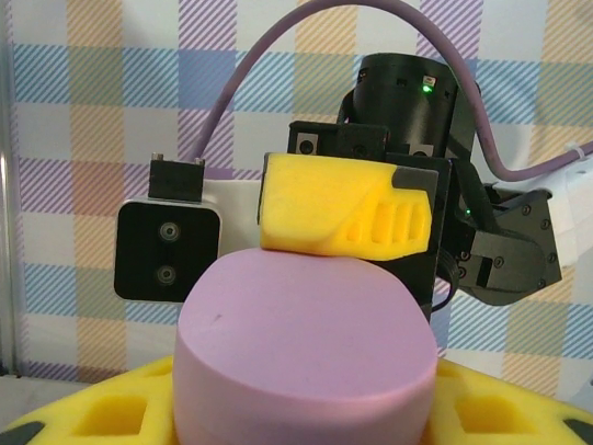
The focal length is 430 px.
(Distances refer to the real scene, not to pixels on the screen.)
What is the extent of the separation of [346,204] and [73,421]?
0.065 m

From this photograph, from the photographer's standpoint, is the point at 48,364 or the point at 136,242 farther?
the point at 48,364

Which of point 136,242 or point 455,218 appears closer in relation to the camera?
point 136,242

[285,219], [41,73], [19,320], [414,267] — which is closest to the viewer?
[285,219]

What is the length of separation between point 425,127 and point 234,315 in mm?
184

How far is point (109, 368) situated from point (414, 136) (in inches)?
28.05

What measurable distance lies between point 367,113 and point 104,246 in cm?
60.1

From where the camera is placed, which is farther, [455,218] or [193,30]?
[193,30]

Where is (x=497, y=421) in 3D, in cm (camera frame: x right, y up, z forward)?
(3.2, -3.2, 6.9)

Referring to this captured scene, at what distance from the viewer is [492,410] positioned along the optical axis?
69mm

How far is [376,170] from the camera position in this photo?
0.339 feet

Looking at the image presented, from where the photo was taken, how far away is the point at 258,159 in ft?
2.172

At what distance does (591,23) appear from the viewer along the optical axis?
1.940ft

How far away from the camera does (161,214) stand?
0.171 m

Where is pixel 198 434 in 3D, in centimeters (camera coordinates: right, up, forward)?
(-1.3, -2.9, 5.9)

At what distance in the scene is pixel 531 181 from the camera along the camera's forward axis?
0.283 meters

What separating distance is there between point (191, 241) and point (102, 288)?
0.623 meters

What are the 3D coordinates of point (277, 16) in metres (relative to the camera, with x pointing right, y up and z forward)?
(-0.027, 0.302, 0.625)

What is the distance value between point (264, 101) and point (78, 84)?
29.5cm

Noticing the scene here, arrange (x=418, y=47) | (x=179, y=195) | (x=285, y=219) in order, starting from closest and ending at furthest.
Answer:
1. (x=285, y=219)
2. (x=179, y=195)
3. (x=418, y=47)

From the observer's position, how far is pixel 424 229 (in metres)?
0.125

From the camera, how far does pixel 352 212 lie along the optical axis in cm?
9.7

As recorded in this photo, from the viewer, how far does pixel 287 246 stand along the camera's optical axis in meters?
0.094
